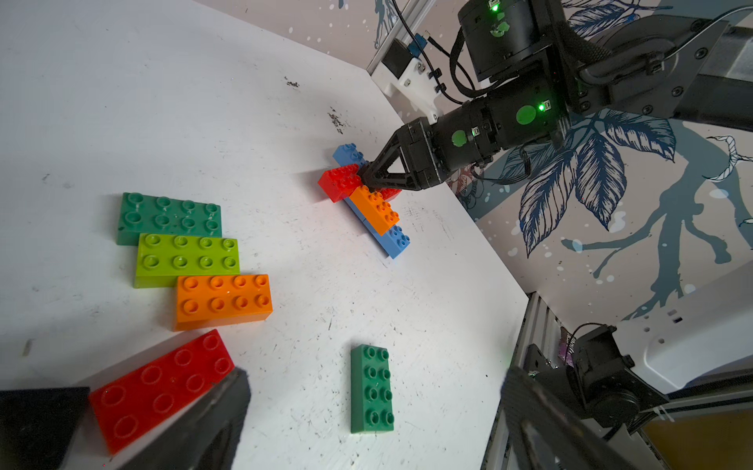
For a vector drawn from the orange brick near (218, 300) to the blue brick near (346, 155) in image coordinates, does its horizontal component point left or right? Right.
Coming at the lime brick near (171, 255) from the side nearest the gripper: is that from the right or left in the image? Right.
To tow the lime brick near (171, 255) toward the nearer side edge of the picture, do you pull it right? No.
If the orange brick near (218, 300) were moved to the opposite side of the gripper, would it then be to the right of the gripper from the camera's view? Yes.
